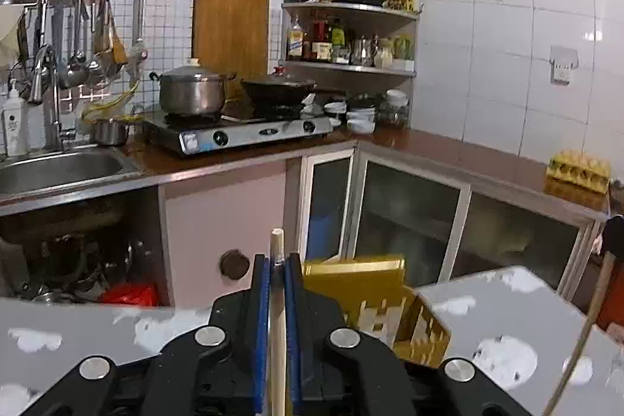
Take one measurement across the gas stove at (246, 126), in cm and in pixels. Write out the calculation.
Real size ≈ 75.7 cm
Opposite edges: (144, 135), (329, 120)
Size in the image = √((329 − 144)² + (135 − 120)²) = 186 px
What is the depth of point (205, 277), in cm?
131.0
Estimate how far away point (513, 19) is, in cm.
141.6
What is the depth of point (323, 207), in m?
1.59
